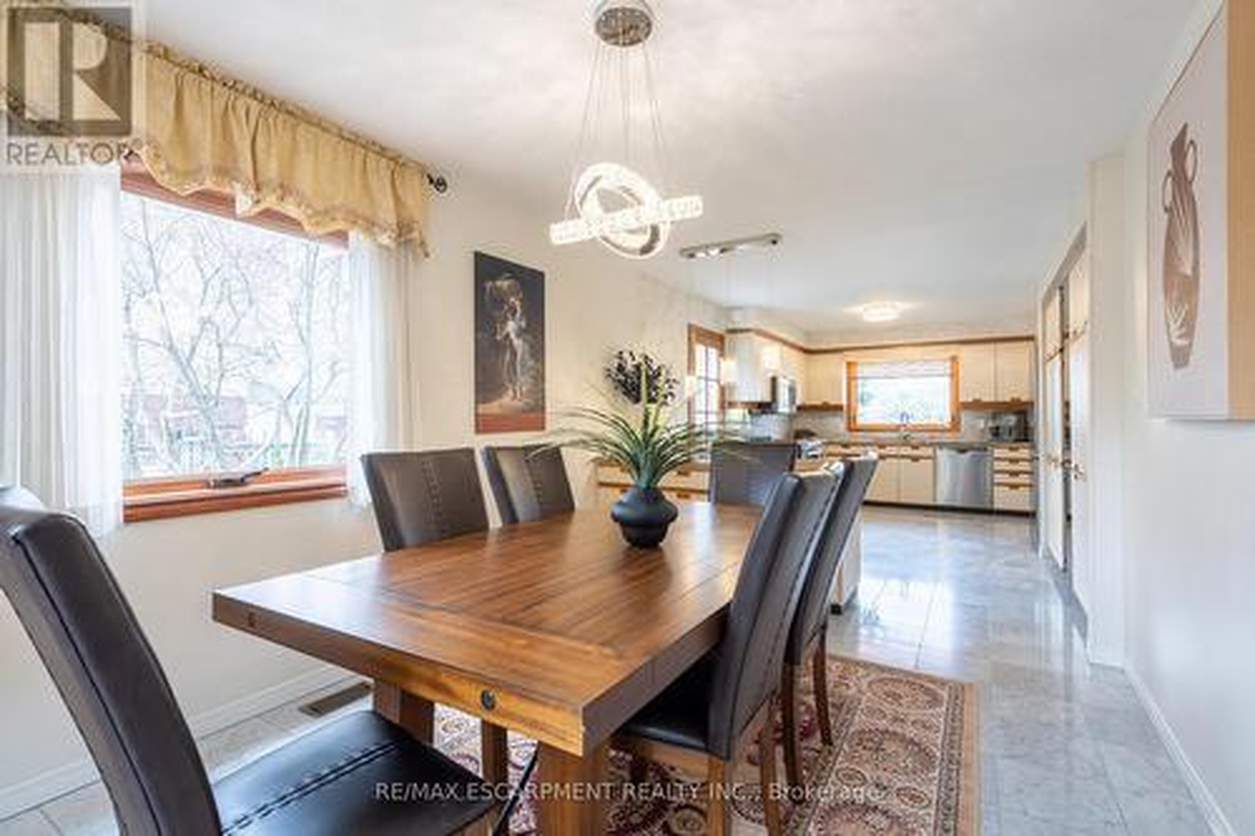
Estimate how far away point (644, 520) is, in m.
1.851
